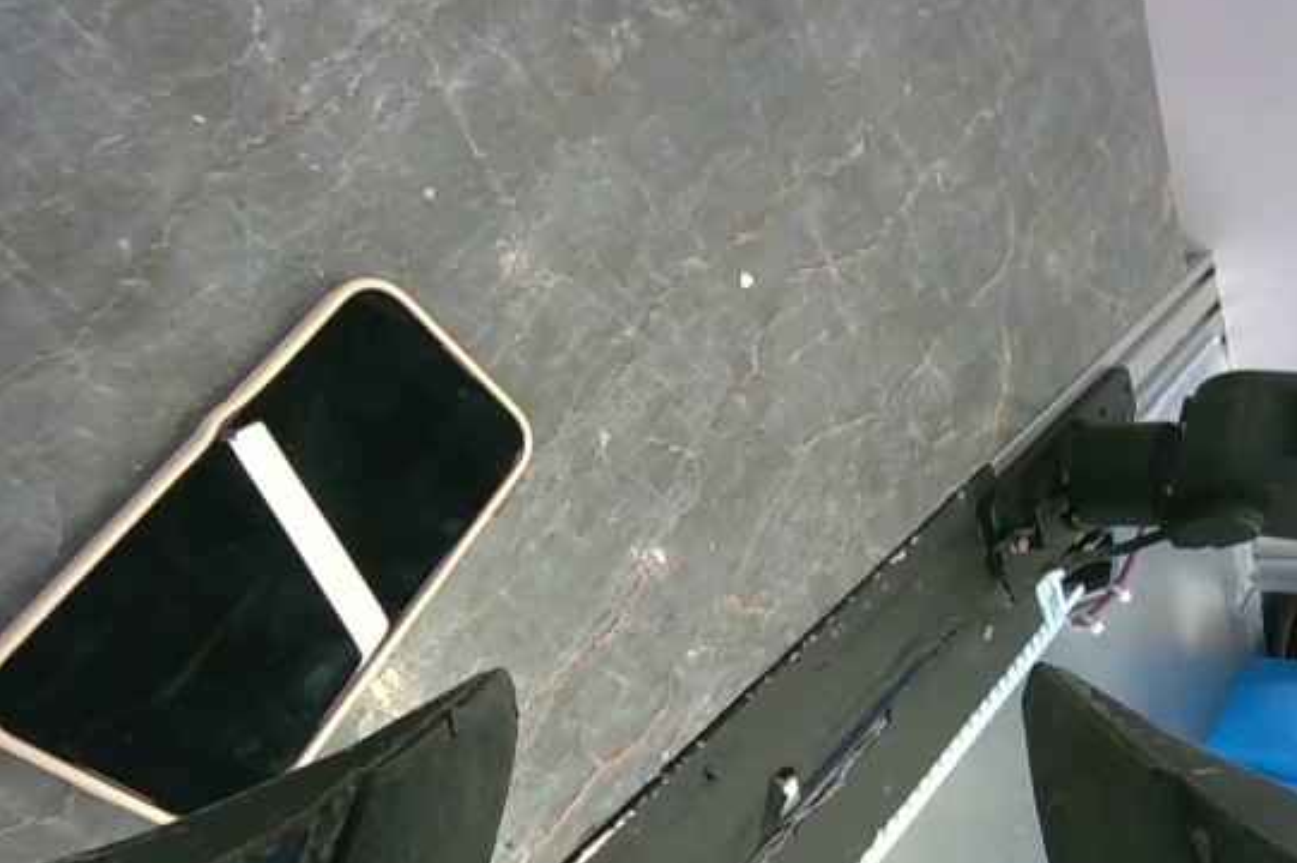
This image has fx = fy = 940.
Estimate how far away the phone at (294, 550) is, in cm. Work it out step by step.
Real span ≈ 15.1 cm
Endpoints: (74, 782), (472, 363)
Span in the image = sqrt((472 - 74)^2 + (782 - 363)^2) = 578 px
Depth = focal length * real span / span in the image = 940 * 15.1 / 578 = 24.6 cm
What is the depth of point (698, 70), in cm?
36.2
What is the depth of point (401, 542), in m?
0.275
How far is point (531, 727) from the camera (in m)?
0.322
